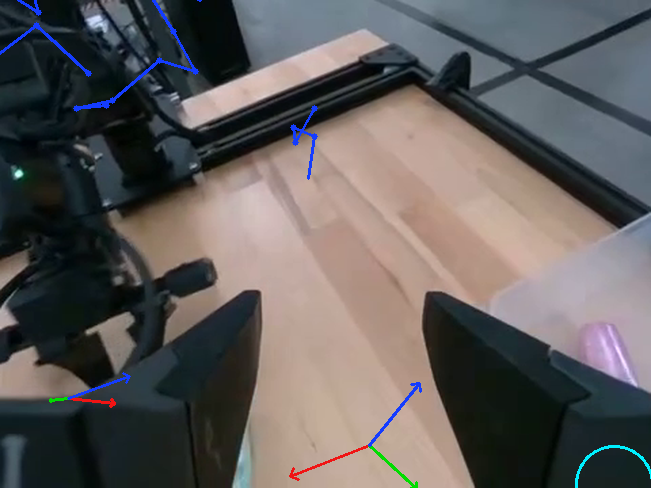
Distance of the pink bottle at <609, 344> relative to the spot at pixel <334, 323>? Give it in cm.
20.3 centimeters

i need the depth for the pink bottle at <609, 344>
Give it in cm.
32.4 centimeters

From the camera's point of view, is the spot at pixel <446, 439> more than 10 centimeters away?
yes

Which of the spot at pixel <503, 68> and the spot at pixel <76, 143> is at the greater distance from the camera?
the spot at pixel <503, 68>

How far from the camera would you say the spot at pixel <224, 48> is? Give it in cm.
186.4 centimeters

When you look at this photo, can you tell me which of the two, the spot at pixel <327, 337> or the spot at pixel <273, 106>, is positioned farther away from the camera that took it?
the spot at pixel <273, 106>

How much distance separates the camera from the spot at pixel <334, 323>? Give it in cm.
37.0 centimeters

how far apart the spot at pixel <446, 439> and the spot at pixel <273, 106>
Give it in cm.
43.9 centimeters

